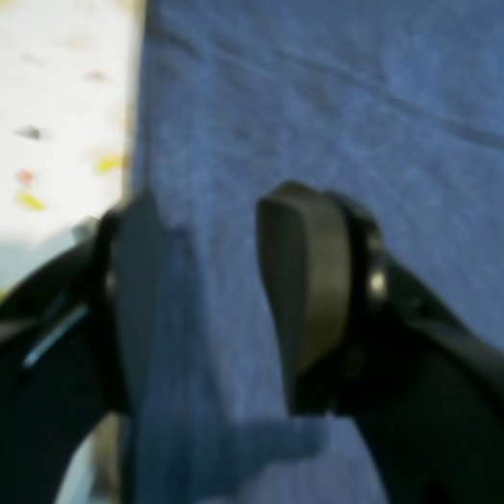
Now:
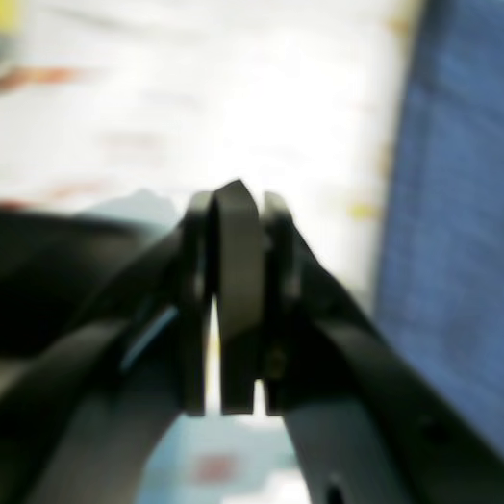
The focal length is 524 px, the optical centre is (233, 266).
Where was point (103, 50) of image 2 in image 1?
out of view
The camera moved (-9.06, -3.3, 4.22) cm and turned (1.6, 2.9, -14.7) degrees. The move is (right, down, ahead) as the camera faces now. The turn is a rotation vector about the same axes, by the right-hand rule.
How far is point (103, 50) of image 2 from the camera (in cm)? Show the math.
Match in image 1: out of view, so can't triangulate
Estimated depth ≈ 15.7 cm
